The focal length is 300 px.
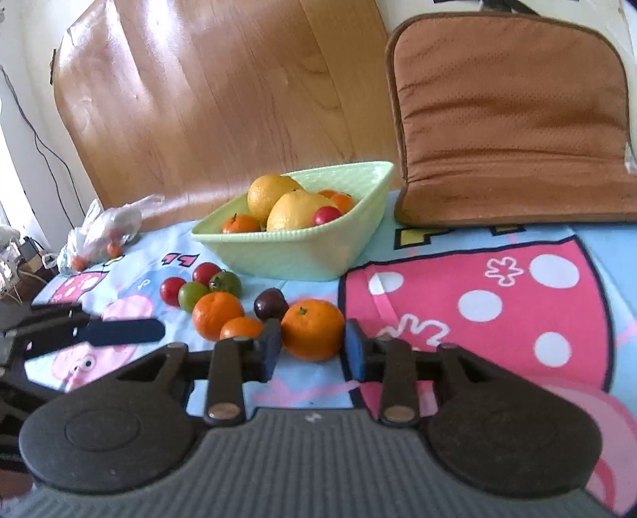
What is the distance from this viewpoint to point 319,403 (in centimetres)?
14.1

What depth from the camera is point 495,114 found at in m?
0.290

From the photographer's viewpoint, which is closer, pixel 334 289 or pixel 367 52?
pixel 334 289

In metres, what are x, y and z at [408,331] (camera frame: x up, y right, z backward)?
(-0.043, 0.056, -0.163)

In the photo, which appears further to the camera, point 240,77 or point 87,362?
point 240,77

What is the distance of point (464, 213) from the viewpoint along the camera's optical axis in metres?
0.237

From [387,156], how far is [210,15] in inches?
13.37

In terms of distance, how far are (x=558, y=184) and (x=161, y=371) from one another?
370mm

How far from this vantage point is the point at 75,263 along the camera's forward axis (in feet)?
1.535

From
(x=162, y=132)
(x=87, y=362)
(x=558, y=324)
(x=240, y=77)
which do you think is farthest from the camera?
(x=162, y=132)

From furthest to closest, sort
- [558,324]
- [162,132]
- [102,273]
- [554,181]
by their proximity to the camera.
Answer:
1. [162,132]
2. [102,273]
3. [554,181]
4. [558,324]

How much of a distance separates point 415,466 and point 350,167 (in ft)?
1.054

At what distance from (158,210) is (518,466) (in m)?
0.623

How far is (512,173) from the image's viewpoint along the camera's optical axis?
0.285 meters

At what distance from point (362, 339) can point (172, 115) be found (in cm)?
50.6

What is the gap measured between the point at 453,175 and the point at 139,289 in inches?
16.26

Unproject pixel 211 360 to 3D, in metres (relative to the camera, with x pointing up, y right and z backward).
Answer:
(-0.031, -0.030, -0.083)

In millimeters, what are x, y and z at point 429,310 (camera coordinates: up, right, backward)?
(-33, 73, -172)

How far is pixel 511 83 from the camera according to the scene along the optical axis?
0.254m

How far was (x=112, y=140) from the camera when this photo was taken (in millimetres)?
511

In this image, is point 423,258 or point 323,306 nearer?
point 323,306

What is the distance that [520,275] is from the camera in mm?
167

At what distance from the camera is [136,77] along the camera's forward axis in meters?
0.402
